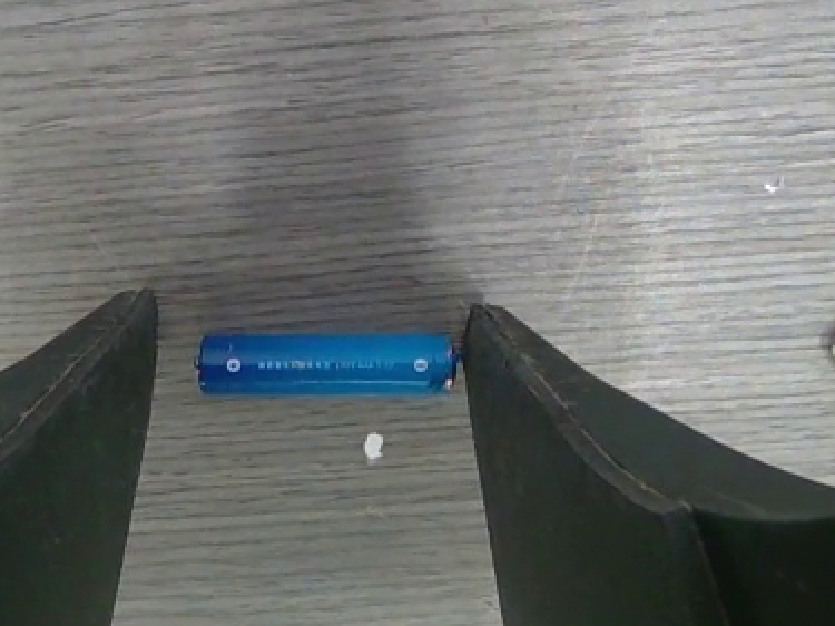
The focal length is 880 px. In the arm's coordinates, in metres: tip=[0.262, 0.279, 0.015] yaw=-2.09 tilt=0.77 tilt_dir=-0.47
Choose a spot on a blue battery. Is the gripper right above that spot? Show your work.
Blue battery: at (328, 362)
Spot straight below the gripper: (307, 324)
Gap right in the picture ≈ 0.004 m
Gap up in the picture ≈ -0.005 m
Picture right, in the arm's axes = (cos(yaw), sin(yaw)) = (cos(-2.09), sin(-2.09)) = (-0.496, -0.868)
Picture up, in the arm's axes = (-sin(yaw), cos(yaw)) = (0.868, -0.496)
Move = gap right × picture right + gap up × picture up = 0.004 × (-0.496, -0.868) + (-0.005) × (0.868, -0.496) = (-0.006, -0.001) m
New position = tip + move = (0.262, 0.279) + (-0.006, -0.001) = (0.256, 0.278) m
Distance to move = √((-0.006)² + (-0.001)²) = 0.006 m
Lined up (within 0.02 m)? 0.006 < 0.02, so yes
